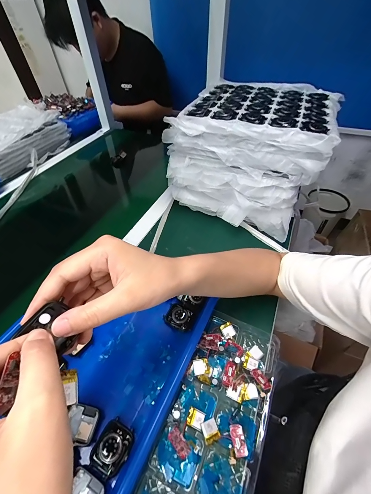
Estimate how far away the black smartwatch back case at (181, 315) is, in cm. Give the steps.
Endpoints: (167, 311), (193, 325)
Real size ≈ 4.4 cm
Size in the image = √((193 − 167)² + (325 − 311)²) = 30 px
Focal length ≈ 230 px
Depth = focal length × real size ÷ size in the image = 230 × 4.4 ÷ 30 = 33.7 cm
